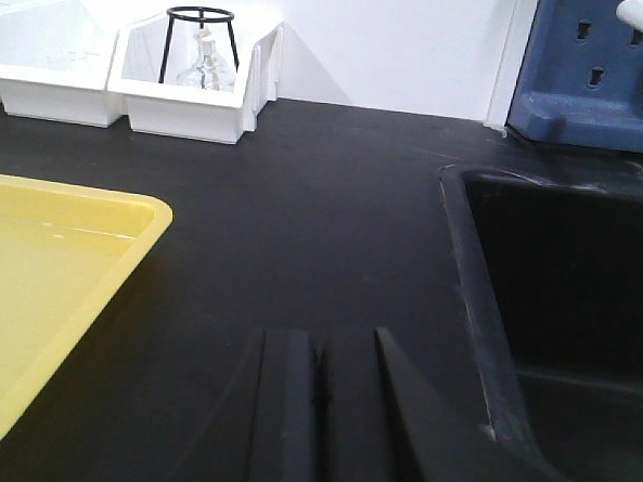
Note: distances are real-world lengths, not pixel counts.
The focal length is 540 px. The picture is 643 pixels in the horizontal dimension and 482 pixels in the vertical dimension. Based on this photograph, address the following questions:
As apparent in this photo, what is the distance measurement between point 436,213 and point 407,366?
0.435 m

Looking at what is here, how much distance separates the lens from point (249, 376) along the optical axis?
0.098 meters

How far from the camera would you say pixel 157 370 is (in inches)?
12.50

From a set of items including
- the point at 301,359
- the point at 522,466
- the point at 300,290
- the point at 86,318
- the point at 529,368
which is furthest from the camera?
the point at 529,368

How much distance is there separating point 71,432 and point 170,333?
84mm

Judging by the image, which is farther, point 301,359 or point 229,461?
point 301,359

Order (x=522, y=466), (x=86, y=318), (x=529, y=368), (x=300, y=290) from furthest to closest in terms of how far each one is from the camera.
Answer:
(x=529, y=368) > (x=300, y=290) > (x=86, y=318) > (x=522, y=466)

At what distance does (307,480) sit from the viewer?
74mm

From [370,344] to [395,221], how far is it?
1.316ft

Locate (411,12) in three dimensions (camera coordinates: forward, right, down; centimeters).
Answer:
(72.8, 12.3, -31.2)

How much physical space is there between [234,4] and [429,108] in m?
0.317

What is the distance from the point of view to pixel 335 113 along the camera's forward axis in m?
0.770

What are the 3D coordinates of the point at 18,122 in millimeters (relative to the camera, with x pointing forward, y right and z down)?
(633, -358, -140)

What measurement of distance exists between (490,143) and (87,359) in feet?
1.855

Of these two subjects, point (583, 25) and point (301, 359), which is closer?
point (301, 359)

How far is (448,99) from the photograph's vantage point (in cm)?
78.1

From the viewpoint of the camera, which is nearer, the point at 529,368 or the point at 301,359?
the point at 301,359

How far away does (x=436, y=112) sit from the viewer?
793 mm

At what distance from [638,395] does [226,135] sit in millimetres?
593

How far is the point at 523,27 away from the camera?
711mm

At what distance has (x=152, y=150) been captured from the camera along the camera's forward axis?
0.598 meters

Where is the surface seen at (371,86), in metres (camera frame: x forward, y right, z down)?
(0.785, 0.073, -0.228)

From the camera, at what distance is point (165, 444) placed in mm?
276
